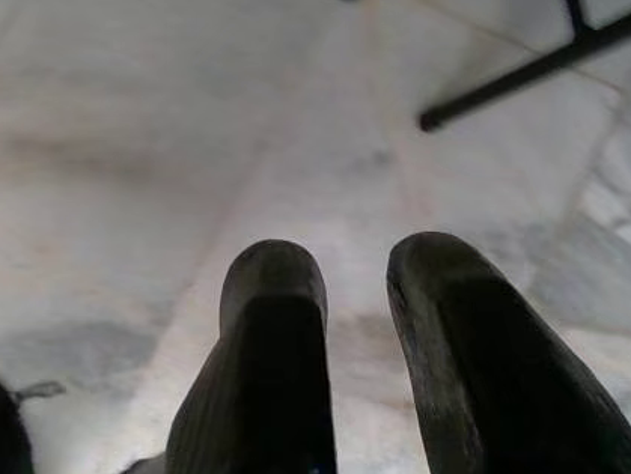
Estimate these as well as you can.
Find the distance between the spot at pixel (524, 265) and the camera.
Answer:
651mm
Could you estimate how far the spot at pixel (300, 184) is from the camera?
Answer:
657mm
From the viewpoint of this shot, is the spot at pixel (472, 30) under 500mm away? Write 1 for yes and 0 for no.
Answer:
0
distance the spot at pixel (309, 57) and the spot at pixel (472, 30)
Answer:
176mm
